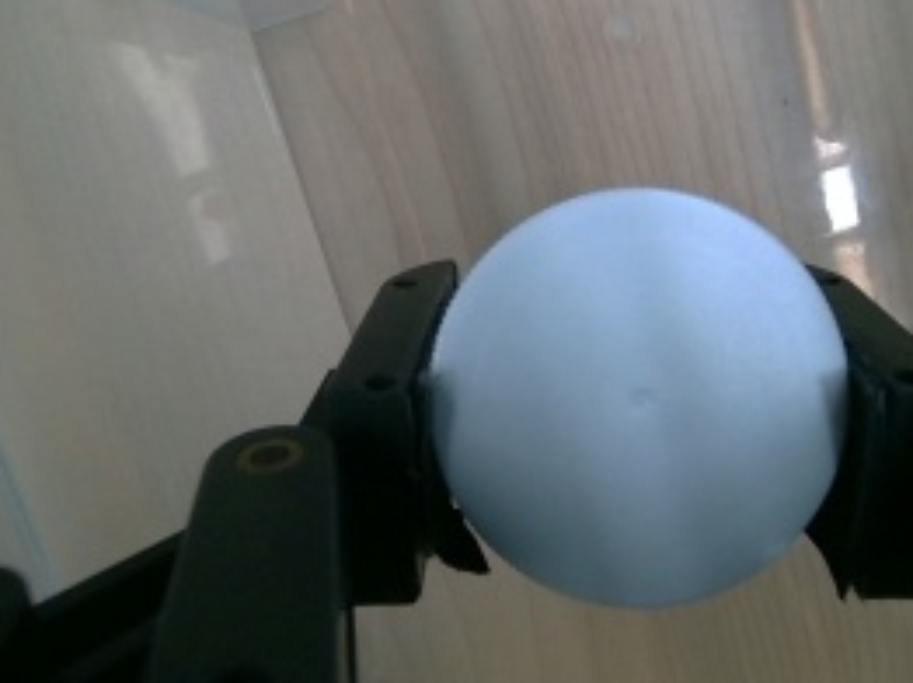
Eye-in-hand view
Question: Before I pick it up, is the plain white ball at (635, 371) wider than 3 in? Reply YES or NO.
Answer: NO

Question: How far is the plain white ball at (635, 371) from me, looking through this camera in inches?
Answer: roughly 3.0 in

